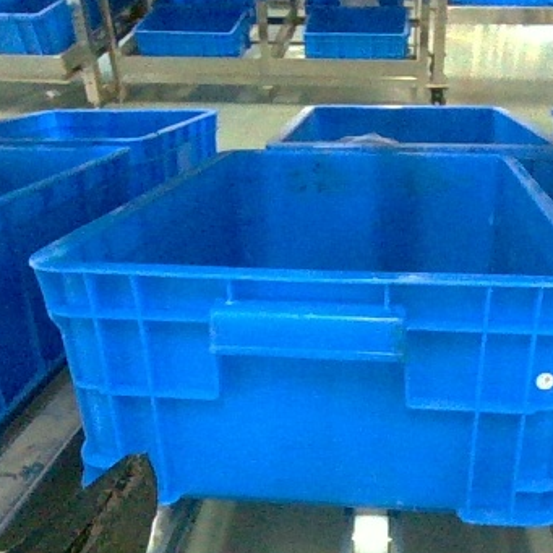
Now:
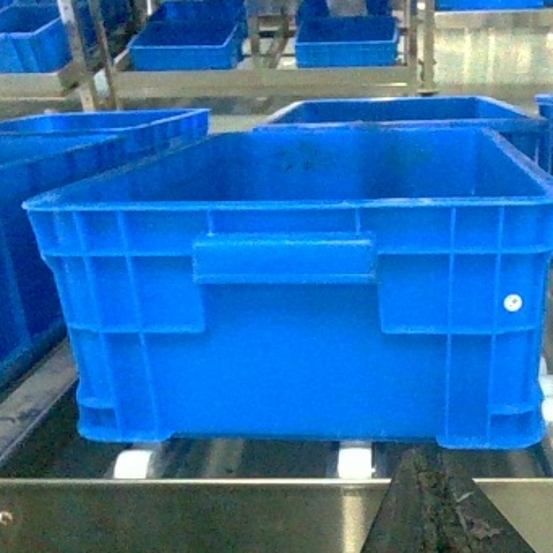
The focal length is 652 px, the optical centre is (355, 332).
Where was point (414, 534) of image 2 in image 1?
on the gripper
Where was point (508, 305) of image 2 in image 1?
[540, 384]
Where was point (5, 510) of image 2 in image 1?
out of view
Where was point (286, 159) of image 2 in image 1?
[299, 180]
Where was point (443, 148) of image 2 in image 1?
[462, 174]
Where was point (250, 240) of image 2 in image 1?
[272, 313]
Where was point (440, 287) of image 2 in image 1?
[469, 364]
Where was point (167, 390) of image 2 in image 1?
[178, 452]
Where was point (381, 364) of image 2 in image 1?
[404, 437]
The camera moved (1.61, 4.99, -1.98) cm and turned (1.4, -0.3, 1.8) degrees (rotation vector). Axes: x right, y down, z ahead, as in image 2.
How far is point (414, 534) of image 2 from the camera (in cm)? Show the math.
In image 1: it moves with the camera, so can't triangulate
Depth ≈ 7.8 cm
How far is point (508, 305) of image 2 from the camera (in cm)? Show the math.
In image 1: (540, 384)
Lens distortion: small
Corrected for the turn = (540, 384) rotated by (-1.4, 0.3, -1.8) degrees = (546, 394)
Disparity in y = 394 - 305 = 89 px
Pixels from centre = 394 - 332 = 62 px
Depth = (focal length * move down - pixels from centre * move ahead) / disparity = (652 * 4.99 - 62 * (-1.98)) / 89 = (3253.48 - (-122.76)) / 89 = 3376.24 / 89 = 37.9 cm
